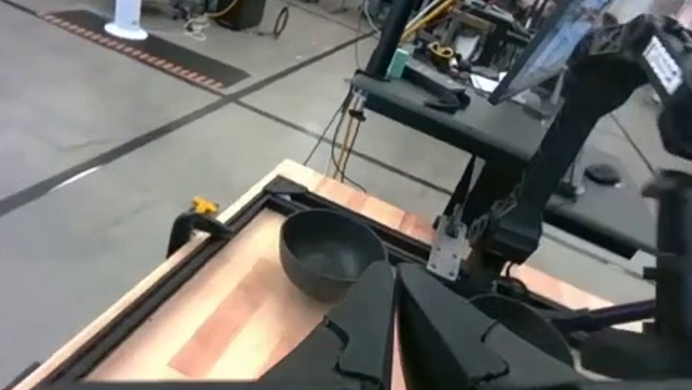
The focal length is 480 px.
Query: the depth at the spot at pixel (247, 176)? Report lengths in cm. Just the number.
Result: 240.8
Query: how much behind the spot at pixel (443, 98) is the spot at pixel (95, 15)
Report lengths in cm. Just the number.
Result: 251.7
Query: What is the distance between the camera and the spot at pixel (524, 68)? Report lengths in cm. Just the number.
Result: 105.2
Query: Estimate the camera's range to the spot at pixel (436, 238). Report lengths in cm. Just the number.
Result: 83.6
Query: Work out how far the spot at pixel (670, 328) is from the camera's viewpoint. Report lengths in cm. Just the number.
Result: 32.6
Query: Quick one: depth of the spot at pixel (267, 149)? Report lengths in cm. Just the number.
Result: 270.5
